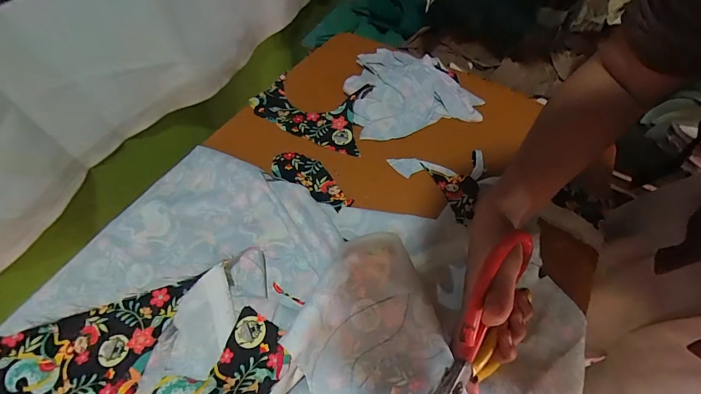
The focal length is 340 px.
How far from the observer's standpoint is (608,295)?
415 millimetres

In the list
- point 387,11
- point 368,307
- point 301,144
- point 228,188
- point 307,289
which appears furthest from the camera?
point 387,11

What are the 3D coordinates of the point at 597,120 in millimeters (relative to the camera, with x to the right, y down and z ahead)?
(226, -70, 313)

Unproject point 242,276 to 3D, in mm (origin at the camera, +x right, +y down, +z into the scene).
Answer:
(-112, 83, 357)

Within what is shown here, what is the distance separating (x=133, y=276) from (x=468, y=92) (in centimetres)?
49.7

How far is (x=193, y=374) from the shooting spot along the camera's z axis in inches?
12.13

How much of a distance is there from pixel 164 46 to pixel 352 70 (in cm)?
29.9

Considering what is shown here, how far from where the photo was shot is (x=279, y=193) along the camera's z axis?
0.381 meters

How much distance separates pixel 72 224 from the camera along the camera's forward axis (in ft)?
1.883

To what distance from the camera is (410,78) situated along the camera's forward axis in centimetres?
50.8

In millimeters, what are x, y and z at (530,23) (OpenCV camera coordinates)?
(390, -377, 741)

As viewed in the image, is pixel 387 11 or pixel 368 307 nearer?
pixel 368 307

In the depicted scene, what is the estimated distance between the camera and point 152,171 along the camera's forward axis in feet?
2.217

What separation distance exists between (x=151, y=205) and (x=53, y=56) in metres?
0.219

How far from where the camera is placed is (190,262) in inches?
14.63

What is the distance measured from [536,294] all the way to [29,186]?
0.647 metres

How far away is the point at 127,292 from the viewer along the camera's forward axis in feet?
1.153

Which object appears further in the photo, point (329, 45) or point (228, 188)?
point (329, 45)

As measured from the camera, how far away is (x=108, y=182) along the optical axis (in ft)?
1.958

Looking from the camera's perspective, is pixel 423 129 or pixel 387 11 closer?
pixel 423 129

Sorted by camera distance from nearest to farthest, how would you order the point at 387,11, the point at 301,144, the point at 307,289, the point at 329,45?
the point at 307,289 < the point at 301,144 < the point at 329,45 < the point at 387,11

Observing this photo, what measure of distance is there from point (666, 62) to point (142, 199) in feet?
1.721

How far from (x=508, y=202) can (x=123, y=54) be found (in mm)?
533
